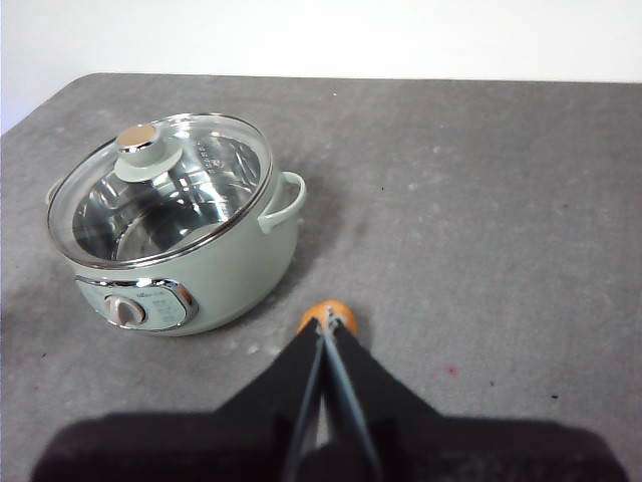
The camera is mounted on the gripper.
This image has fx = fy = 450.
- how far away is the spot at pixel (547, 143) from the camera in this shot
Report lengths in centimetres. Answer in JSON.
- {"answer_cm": 61.6}
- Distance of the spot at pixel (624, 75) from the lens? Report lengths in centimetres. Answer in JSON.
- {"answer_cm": 66.6}
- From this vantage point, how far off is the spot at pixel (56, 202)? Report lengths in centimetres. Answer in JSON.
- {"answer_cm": 48.1}
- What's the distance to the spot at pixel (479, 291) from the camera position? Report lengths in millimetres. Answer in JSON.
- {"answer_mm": 479}
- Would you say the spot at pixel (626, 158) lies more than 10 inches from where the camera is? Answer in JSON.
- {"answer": true}
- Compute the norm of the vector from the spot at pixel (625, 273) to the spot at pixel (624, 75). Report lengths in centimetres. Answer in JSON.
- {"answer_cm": 36.6}
